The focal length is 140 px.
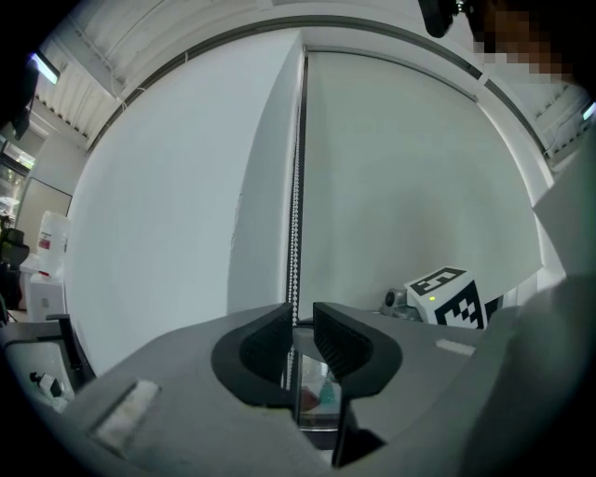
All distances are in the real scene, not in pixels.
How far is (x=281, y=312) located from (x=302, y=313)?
0.184 m

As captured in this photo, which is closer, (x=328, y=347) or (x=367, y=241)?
(x=328, y=347)

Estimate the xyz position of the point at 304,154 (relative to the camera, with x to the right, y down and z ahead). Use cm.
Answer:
(1.5, -19.8, 31.0)

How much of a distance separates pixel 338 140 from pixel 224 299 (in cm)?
39.5

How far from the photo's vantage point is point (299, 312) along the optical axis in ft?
0.802

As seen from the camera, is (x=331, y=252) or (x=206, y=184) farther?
(x=331, y=252)

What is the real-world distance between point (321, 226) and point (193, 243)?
0.220 m

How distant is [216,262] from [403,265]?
1.009 ft

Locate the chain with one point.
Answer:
[296, 215]

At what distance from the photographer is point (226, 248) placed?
0.293 feet

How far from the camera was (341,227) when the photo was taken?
0.877 feet

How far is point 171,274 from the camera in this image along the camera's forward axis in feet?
0.289

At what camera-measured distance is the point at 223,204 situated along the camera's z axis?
3.83 inches

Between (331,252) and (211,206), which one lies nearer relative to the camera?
(211,206)

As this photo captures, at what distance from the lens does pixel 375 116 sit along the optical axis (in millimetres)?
315

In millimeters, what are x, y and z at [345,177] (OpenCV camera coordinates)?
(101, -130, 287)

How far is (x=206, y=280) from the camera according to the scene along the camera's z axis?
0.086m

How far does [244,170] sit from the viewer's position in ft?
0.337
